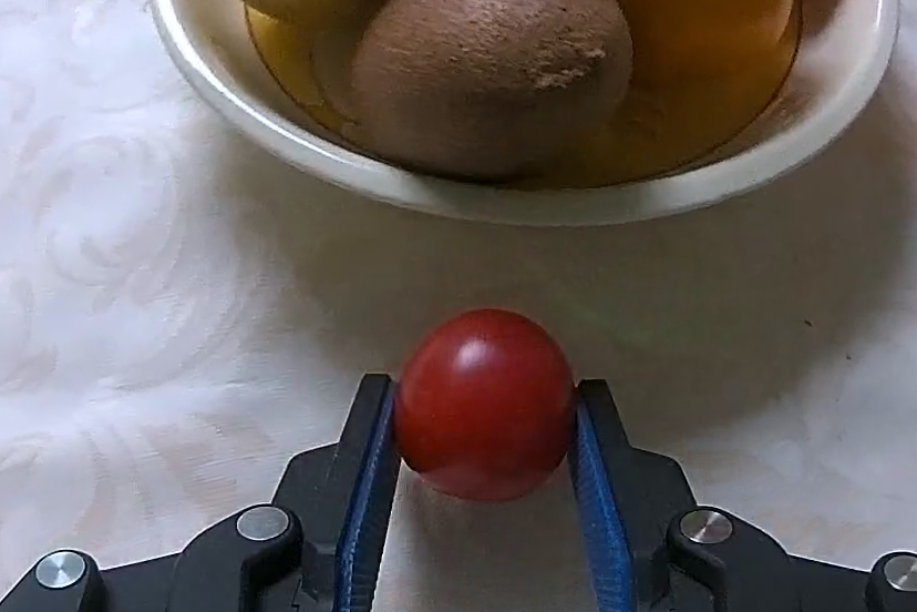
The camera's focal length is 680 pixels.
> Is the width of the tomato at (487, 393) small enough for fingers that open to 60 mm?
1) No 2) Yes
2
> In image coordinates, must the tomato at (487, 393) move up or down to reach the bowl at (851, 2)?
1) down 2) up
2
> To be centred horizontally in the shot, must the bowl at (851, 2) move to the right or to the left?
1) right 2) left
2
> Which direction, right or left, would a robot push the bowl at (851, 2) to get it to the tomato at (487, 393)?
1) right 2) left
2
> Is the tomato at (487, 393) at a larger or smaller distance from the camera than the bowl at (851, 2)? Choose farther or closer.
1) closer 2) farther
1
